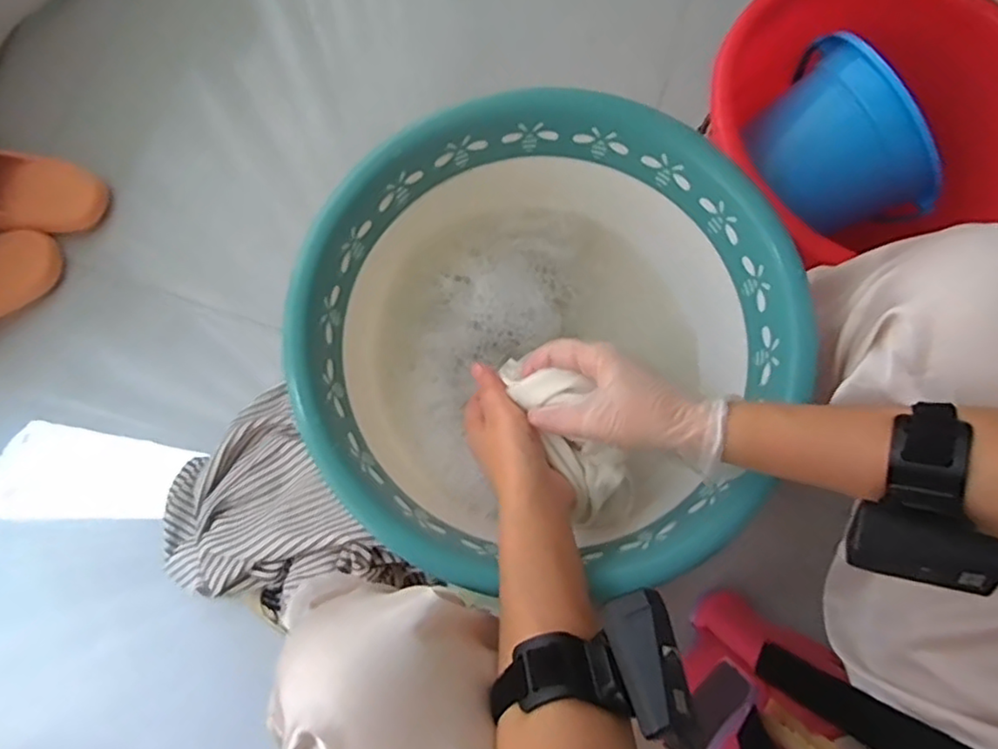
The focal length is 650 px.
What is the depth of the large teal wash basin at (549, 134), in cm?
51.3
